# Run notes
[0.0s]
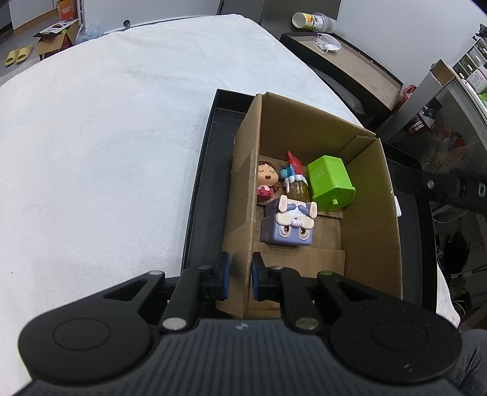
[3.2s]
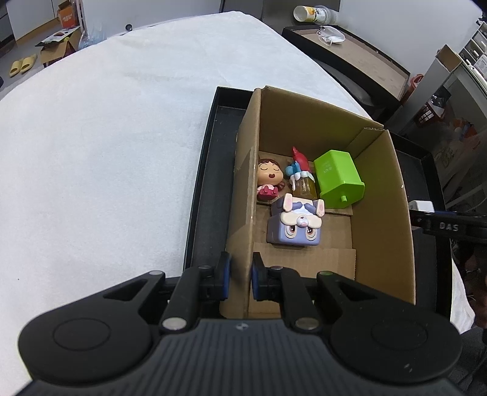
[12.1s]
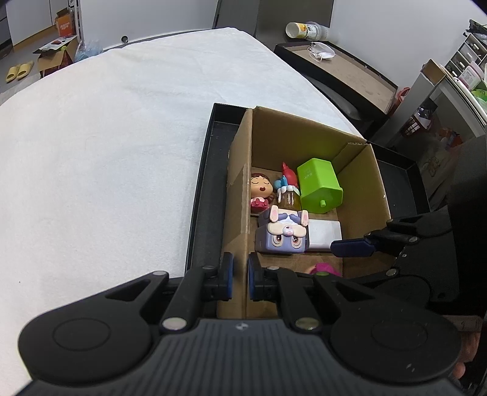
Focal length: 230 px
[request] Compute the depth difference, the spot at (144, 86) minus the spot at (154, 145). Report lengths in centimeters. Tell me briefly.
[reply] Something like 4.9cm.
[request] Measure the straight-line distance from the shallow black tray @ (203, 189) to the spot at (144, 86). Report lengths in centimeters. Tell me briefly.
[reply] About 23.4cm apart.
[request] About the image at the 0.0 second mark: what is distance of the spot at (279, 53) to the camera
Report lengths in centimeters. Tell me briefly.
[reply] Close to 41.9cm.
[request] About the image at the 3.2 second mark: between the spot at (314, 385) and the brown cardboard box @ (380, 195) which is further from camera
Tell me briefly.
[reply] That would be the brown cardboard box @ (380, 195).
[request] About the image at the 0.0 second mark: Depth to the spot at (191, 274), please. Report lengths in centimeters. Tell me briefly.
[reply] About 9.4cm.
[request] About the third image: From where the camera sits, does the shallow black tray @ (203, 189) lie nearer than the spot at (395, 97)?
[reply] yep
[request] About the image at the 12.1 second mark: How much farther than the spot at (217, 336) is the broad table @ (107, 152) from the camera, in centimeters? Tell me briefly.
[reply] The broad table @ (107, 152) sits 20.8cm further back.
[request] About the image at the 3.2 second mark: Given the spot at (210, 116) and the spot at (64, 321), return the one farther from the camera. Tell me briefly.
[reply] It's the spot at (210, 116).
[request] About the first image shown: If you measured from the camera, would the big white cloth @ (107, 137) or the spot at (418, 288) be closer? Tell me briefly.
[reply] It's the big white cloth @ (107, 137).
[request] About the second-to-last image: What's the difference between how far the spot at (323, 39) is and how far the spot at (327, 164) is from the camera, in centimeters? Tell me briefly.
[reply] I'd say 30.8cm.
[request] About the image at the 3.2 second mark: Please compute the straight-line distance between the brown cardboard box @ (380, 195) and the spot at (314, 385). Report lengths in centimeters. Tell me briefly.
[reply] Just about 21.8cm.
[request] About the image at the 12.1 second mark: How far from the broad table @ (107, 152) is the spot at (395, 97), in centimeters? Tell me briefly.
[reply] Just about 80.4cm.
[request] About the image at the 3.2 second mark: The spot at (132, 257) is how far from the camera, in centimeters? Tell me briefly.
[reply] The camera is 20.3cm from the spot at (132, 257).
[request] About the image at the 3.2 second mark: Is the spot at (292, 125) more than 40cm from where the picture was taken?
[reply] nope
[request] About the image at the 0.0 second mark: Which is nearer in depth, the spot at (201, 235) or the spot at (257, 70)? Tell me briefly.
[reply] The closer one is the spot at (201, 235).
